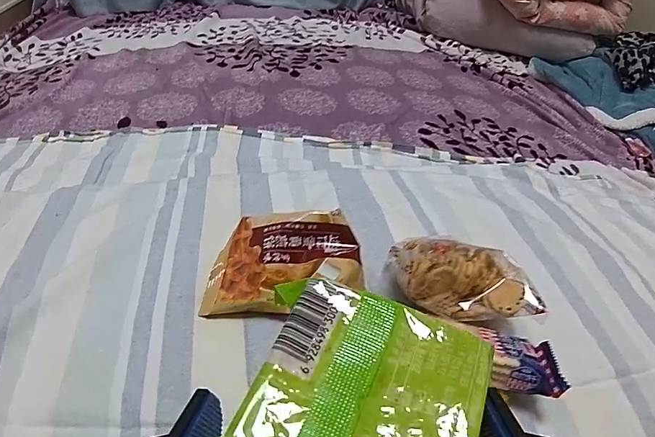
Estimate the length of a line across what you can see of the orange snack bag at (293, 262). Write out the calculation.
True size ~ 9.4 cm
Edge pixels: (213, 268), (360, 258)
Size in the image = sqrt((360 - 213)**2 + (268 - 258)**2) = 147 px
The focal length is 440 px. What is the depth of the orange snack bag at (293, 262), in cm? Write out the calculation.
Depth = focal length * true size / size in the image = 440 * 9.4 / 147 = 28.1 cm
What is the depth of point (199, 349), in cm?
24.6
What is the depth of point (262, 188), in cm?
39.5
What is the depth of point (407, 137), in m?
0.649
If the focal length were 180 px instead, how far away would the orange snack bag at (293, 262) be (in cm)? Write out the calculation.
Depth = focal length * true size / size in the image = 180 * 9.4 / 147 = 11.5 cm
